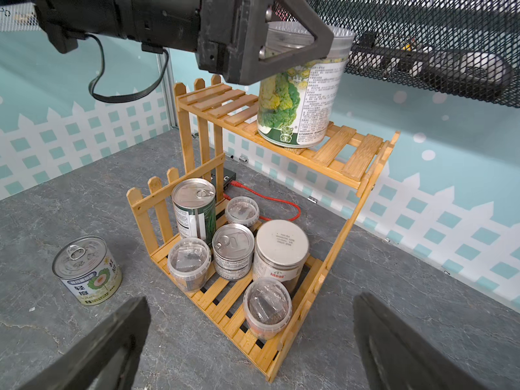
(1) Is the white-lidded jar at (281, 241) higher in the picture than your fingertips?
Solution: Yes.
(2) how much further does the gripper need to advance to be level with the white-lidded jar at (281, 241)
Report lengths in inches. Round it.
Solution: 9in.
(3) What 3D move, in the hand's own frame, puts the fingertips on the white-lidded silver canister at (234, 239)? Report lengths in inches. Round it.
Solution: Left by 1in, down by 7in, forward by 10in.
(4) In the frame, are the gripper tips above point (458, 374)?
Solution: Yes.
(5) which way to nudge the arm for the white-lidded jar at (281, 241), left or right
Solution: Right.
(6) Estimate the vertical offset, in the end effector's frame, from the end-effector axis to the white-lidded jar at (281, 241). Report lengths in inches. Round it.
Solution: Down by 5in.
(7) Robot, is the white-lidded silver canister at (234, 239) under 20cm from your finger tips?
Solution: No.
